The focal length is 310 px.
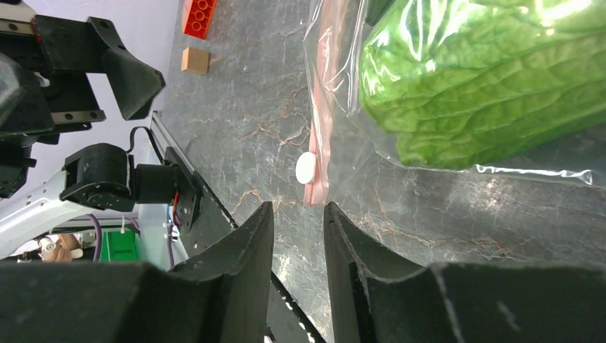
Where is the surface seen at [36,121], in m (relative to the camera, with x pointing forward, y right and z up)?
(0.235, -0.203, 0.039)

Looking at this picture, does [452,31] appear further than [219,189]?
No

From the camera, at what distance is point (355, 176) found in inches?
7.99

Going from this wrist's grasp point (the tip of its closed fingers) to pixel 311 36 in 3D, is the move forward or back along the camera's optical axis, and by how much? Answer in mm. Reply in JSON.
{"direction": "forward", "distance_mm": 100}

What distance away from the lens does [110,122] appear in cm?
68.4

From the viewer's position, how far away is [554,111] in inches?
2.97

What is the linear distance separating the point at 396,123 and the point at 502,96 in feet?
0.103

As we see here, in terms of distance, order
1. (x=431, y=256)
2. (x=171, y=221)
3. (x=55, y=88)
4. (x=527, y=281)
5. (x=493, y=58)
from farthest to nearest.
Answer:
(x=171, y=221) → (x=55, y=88) → (x=431, y=256) → (x=493, y=58) → (x=527, y=281)

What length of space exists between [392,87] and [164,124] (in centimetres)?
62.9

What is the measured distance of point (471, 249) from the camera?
5.60 inches

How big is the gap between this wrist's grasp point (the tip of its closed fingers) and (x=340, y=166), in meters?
0.075

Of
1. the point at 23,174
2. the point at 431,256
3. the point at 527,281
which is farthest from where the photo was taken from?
the point at 23,174

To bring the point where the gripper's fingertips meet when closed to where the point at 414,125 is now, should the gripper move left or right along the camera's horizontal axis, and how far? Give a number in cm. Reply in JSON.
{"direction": "right", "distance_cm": 3.7}

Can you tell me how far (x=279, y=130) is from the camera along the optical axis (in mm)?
280

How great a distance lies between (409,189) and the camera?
0.170m

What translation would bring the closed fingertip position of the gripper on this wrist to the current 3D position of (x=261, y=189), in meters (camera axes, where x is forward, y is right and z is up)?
(0.152, -0.037, 0.001)

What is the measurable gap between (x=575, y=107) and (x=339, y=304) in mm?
77

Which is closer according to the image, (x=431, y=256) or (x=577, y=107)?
(x=577, y=107)

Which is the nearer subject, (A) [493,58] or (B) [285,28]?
(A) [493,58]

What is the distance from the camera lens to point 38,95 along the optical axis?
0.241m

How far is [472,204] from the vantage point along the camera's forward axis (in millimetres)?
143

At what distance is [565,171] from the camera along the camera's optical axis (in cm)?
11.7

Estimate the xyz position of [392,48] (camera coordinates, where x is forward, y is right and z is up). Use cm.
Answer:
(9.3, 2.8, 3.8)

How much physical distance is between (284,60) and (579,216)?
0.237 m

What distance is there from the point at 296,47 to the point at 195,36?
26.1 cm

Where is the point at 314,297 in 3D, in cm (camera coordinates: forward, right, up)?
(22.9, 1.0, -9.3)

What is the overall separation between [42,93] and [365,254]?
30.3 centimetres
